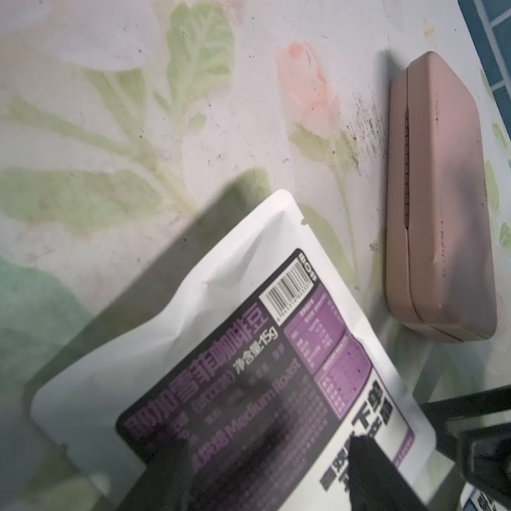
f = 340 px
How big is the sideways gap from the hand to the pink case at x=437, y=254, and which way? I need it in mm. -> 81 millimeters right
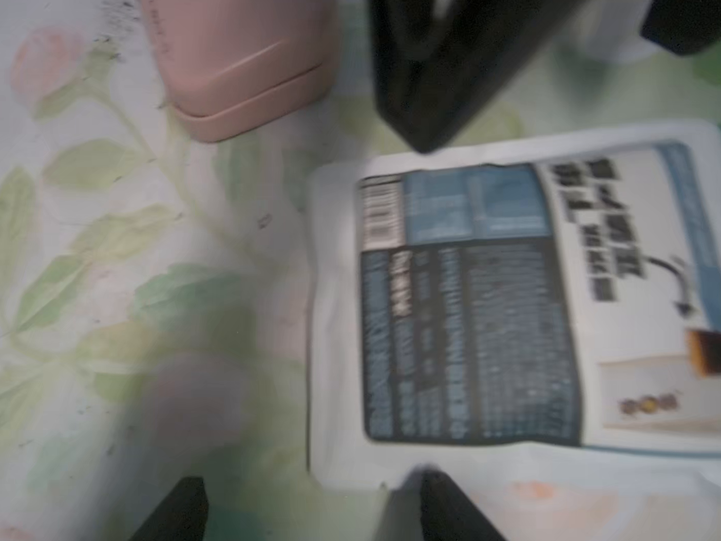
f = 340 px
How big is the sideways gap from the hand to the pink case at x=238, y=12, and which way? I need it in mm. -> 25 millimeters left
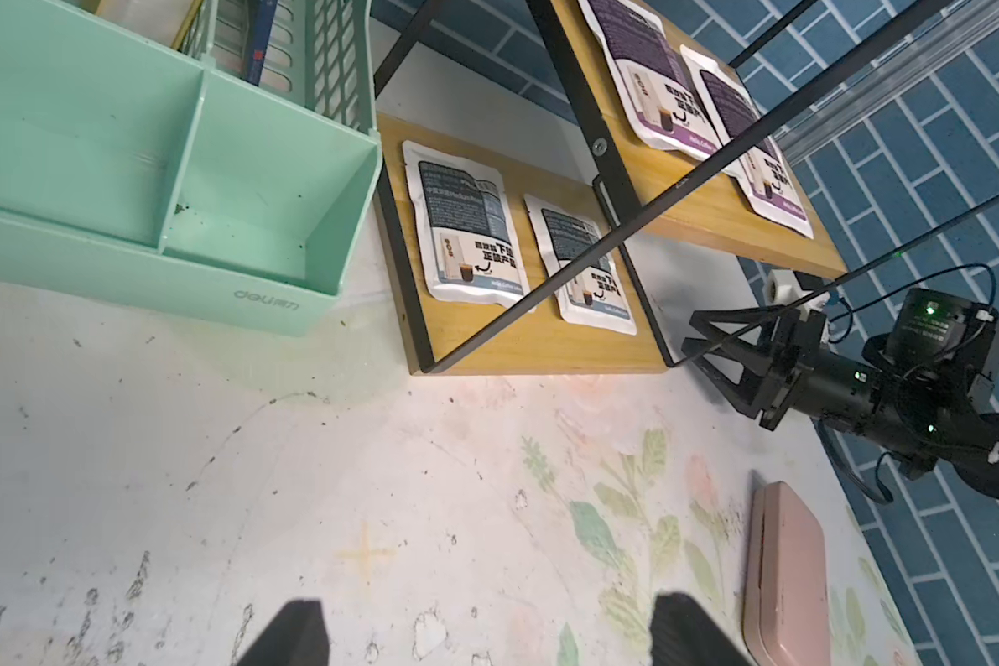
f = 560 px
How big is the sideways gap from the hand to the pink case at x=782, y=620, and which way? I need it in mm. -> 220 millimeters right
